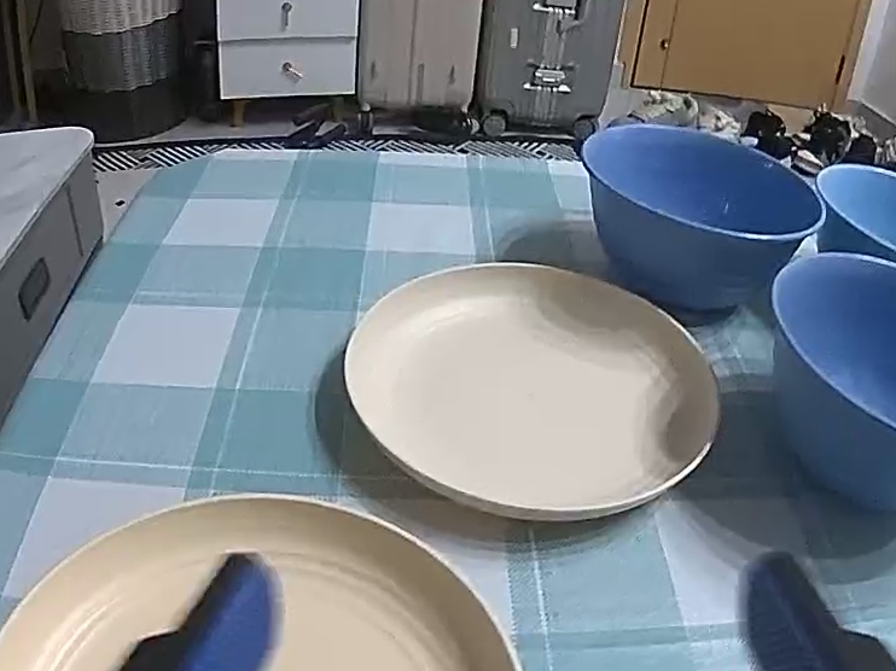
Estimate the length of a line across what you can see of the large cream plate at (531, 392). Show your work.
Physical size: about 19.4 cm
Edge pixels: (349, 392), (716, 392)
Size in the image = 716 - 349 = 367 px
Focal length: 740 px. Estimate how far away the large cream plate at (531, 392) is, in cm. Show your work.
Distance from the camera = focal length * physical size / size in the image = 740 * 19.4 / 367 = 39.1 cm
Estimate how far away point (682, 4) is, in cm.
218.5
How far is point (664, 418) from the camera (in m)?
0.398
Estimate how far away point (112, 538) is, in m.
0.262
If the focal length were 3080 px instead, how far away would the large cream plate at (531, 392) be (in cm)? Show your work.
Distance from the camera = focal length * physical size / size in the image = 3080 * 19.4 / 367 = 162.8 cm
